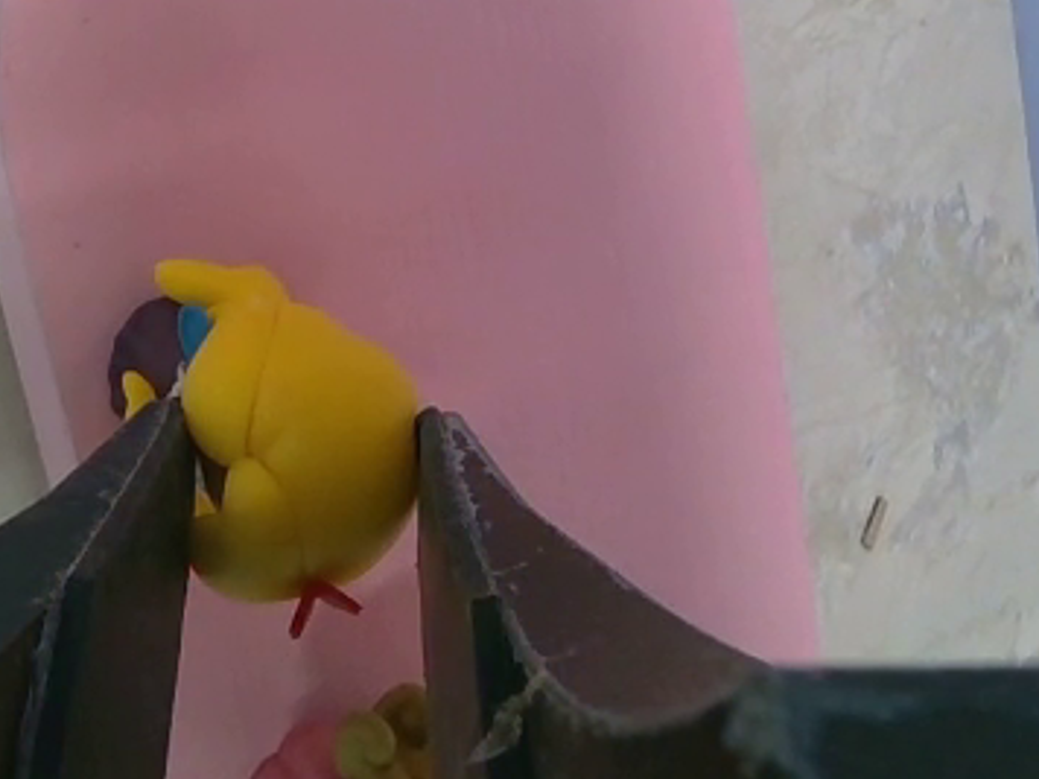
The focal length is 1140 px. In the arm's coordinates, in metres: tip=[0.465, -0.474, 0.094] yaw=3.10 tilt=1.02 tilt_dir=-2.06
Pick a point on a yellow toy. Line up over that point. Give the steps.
Yellow toy: at (293, 465)
Spot straight below the gripper: (303, 433)
Gap right in the image ≈ -0.008 m
Gap up in the image ≈ -0.002 m
Image right, in the arm's axes = (cos(yaw), sin(yaw)) = (cos(3.10), sin(3.10)) = (-0.999, 0.042)
Image up, in the arm's axes = (-sin(yaw), cos(yaw)) = (-0.042, -0.999)
Move = gap right × image right + gap up × image up = -0.008 × (-0.999, 0.042) + (-0.002) × (-0.042, -0.999) = (0.008, 0.002) m
Target = tip + move = (0.465, -0.474) + (0.008, 0.002) = (0.473, -0.472) m
Distance to move = √(0.008² + 0.002²) = 0.008 m
Lined up before the move (within 0.02 m)? 0.008 < 0.02, so yes
